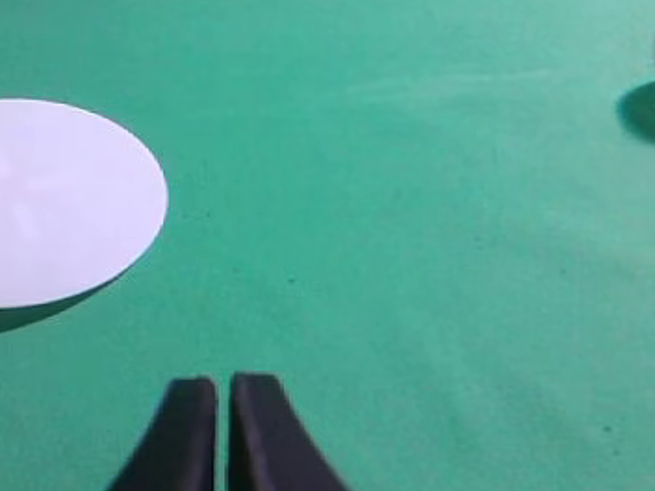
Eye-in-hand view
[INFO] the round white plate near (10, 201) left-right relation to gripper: left
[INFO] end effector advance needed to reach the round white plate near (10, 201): 219 mm
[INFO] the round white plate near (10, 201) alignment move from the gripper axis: 79 mm to the left; 48 mm down
